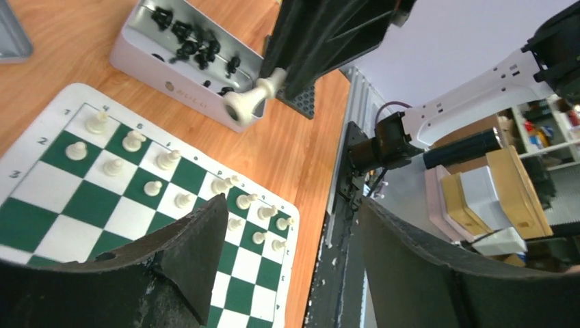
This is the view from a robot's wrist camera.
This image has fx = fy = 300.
[request] How far off is the spot at pixel x=156, y=133 from the spot at pixel x=109, y=26, in millimetres?
[reply] 140 millimeters
[request] Can you estimate how far the spot at pixel x=492, y=262 is from the spot at pixel x=110, y=126, in millimetres?
[reply] 351 millimeters
[request] The spot at pixel x=109, y=26 vs the spot at pixel x=492, y=262: is the first one farther from the camera? (yes/no)
[reply] yes
[request] Say how far the spot at pixel x=510, y=22 is from the spot at pixel x=295, y=83. Use millimetres.
[reply] 728 millimeters
[request] Depth estimate for the spot at pixel x=156, y=133, please. Use millimetres.
[reply] 347 millimeters
